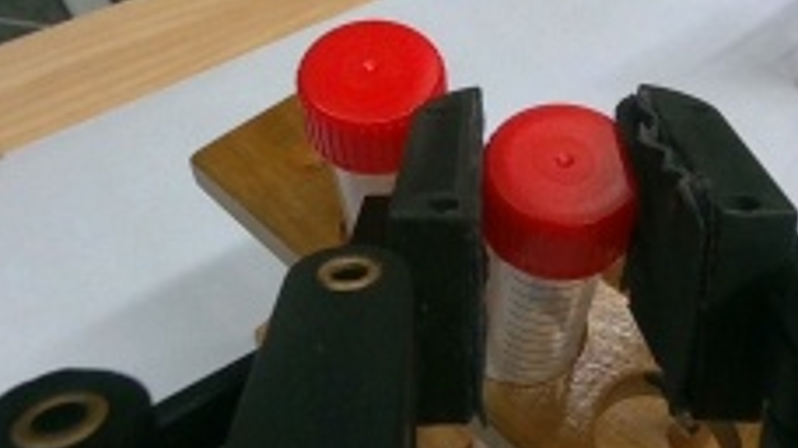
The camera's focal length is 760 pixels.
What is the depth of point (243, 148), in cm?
15.8
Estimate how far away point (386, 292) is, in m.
0.066
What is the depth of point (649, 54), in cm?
31.9
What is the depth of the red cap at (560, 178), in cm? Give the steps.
Real size ≈ 1.9 cm
Opposite edges: (560, 106), (560, 278)
Size in pixels = 278 - 106 = 172 px
Distance = focal length × real size / size in pixels = 760 × 1.9 / 172 = 8.4 cm
